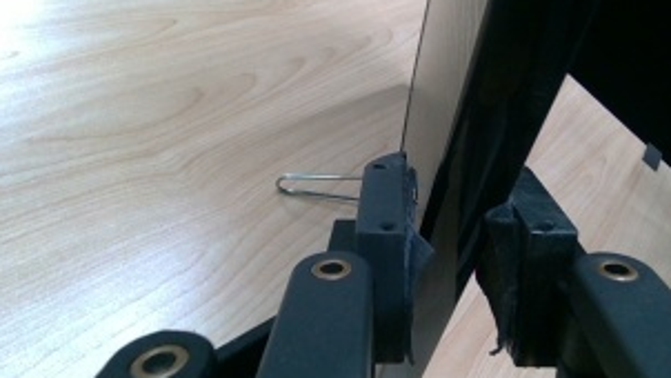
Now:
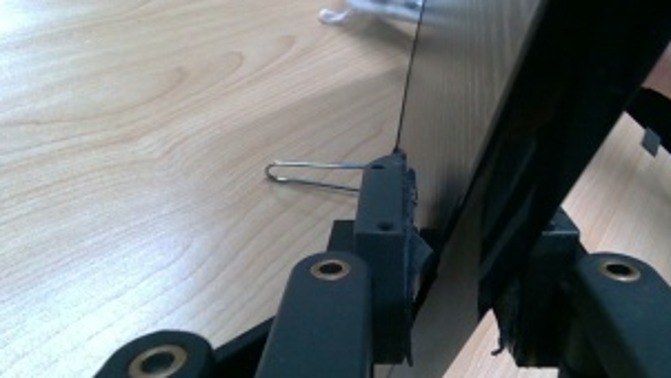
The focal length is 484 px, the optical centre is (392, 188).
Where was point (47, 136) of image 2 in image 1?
[77, 151]
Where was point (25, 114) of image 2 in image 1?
[57, 131]
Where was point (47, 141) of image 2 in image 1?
[76, 155]
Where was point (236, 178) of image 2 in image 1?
[249, 191]
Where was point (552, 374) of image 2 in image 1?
[550, 374]
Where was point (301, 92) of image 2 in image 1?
[310, 110]
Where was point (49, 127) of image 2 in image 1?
[79, 143]
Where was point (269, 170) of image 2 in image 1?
[280, 182]
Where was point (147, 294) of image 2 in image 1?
[166, 297]
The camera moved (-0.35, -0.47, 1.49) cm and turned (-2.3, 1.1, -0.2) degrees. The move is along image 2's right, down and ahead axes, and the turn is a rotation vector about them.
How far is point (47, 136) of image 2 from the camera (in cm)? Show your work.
Match in image 1: (77, 151)
Lens distortion: small
Without the rotation = (77, 151) rotated by (2.3, -1.1, 0.2) degrees = (62, 130)
Parallax in x = 62 - 47 = 15 px
Pixels from centre = 62 - 392 = -330 px
Depth = (focal length × move right - pixels from centre × move ahead) / parallax = (484 × (-0.35) - (-330) × 1.49) / 15 = (-169.4 - (-491.7)) / 15 = 322.3 / 15 = 21.5 cm
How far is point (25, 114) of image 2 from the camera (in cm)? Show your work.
Match in image 1: (57, 131)
Lens distortion: small
Without the rotation = (57, 131) rotated by (2.3, -1.1, 0.2) degrees = (41, 109)
Parallax in x = 41 - 25 = 16 px
Pixels from centre = 41 - 392 = -351 px
Depth = (focal length × move right - pixels from centre × move ahead) / parallax = (484 × (-0.35) - (-351) × 1.49) / 16 = (-169.4 - (-522.99)) / 16 = 353.59 / 16 = 22.1 cm
